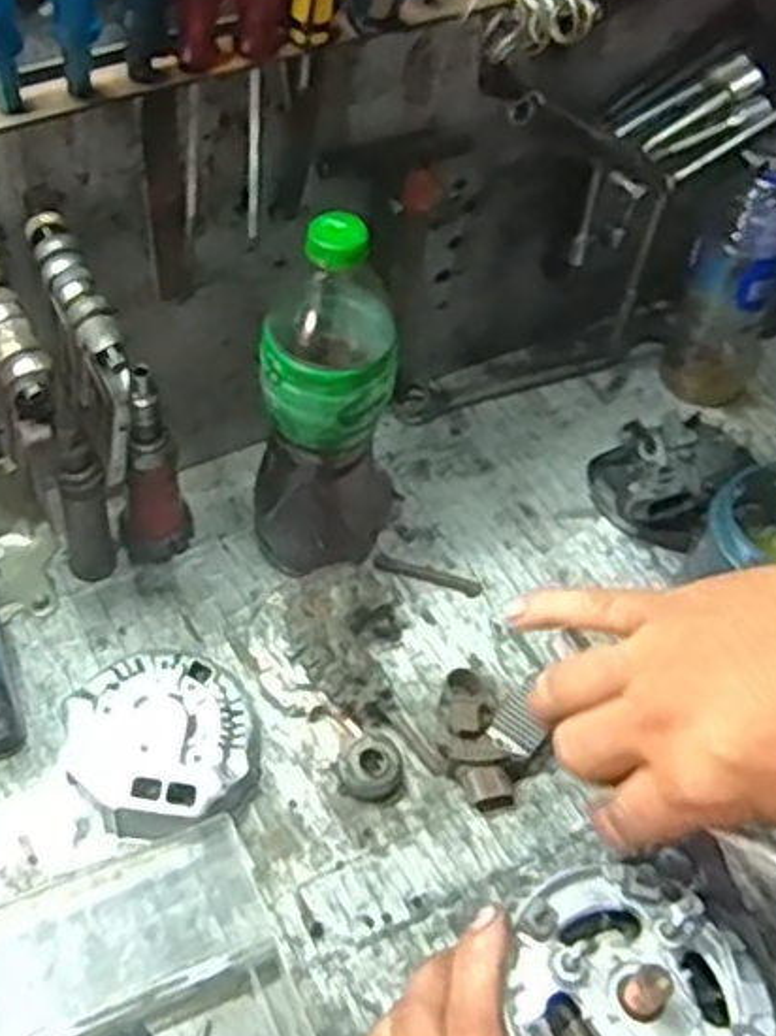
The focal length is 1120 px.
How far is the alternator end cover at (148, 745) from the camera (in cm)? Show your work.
Opposite edges: (62, 745), (259, 745)
Real size ≈ 11.5 cm
Apparent size = 259 − 62 = 197 px
Distance = focal length × real size ÷ apparent size = 1120 × 11.5 ÷ 197 = 65.4 cm
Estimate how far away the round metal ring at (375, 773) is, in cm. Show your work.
Opposite edges: (370, 734), (370, 804)
Real size ≈ 4.1 cm
Apparent size = 804 − 734 = 70 px
Distance = focal length × real size ÷ apparent size = 1120 × 4.1 ÷ 70 = 65.6 cm
